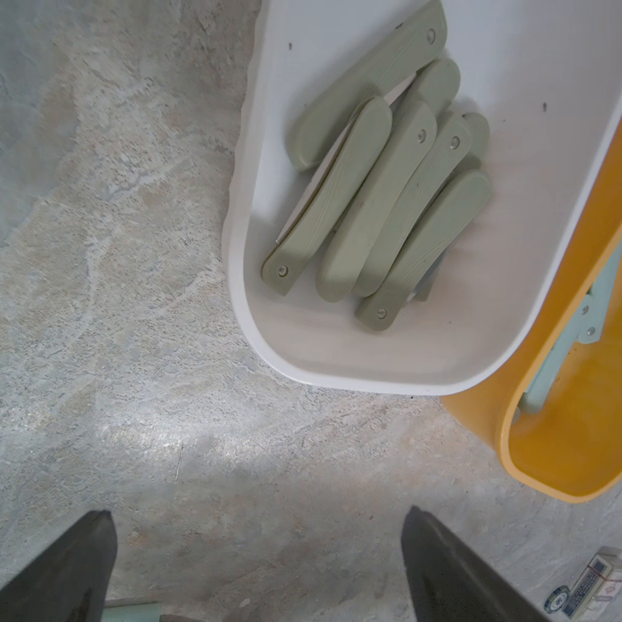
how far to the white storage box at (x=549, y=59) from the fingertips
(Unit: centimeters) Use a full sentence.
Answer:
The distance from the fingertips to the white storage box is 24.2 cm.
